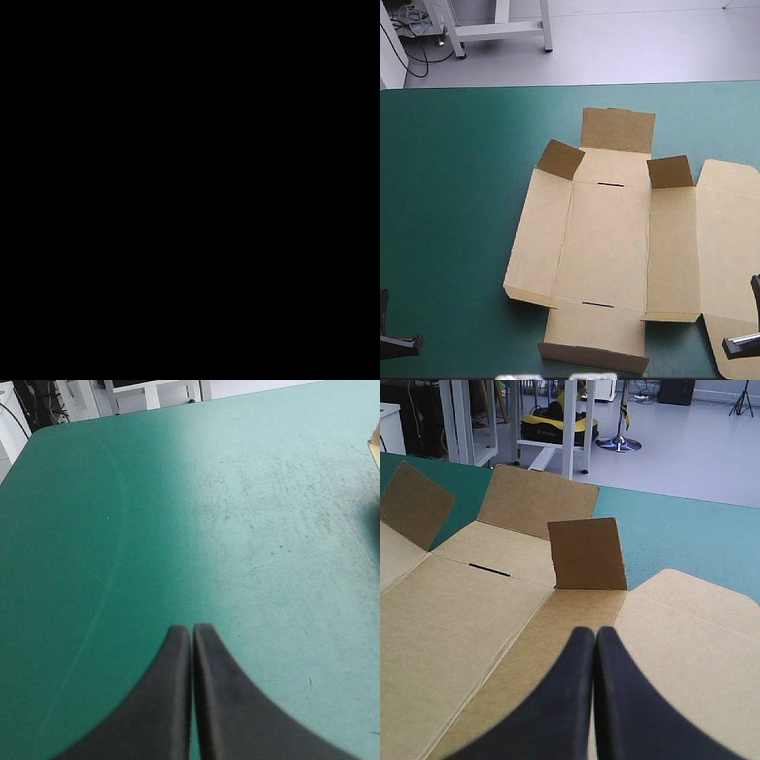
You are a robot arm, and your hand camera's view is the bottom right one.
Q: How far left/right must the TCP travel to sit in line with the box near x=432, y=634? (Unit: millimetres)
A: Left: 162 millimetres
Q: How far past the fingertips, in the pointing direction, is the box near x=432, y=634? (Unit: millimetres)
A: 241 millimetres
